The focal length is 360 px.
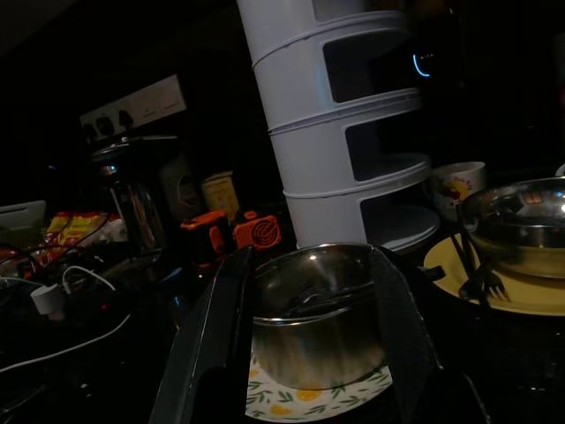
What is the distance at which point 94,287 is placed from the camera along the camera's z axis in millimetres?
607

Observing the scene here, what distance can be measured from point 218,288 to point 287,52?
0.428 metres

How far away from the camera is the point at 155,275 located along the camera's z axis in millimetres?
647

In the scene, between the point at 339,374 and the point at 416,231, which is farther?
the point at 416,231

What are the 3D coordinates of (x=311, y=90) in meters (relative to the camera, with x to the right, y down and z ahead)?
(0.036, -0.143, 0.455)

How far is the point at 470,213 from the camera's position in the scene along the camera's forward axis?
393mm

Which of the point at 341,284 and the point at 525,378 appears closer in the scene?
the point at 525,378

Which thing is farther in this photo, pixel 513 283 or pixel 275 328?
pixel 513 283

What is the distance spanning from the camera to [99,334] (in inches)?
18.97

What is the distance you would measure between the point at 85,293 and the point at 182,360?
0.591m

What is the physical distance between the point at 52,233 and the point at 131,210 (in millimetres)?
403

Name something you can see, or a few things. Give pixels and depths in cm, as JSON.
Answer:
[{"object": "pot", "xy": [309, 309], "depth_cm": 26.9}]

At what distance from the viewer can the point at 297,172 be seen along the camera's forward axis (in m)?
0.511

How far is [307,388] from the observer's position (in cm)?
27.6

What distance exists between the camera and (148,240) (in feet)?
2.255

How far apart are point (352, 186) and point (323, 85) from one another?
0.133 m

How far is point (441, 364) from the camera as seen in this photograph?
6.6 cm

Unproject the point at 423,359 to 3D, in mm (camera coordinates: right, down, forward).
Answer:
(28, 31, 71)
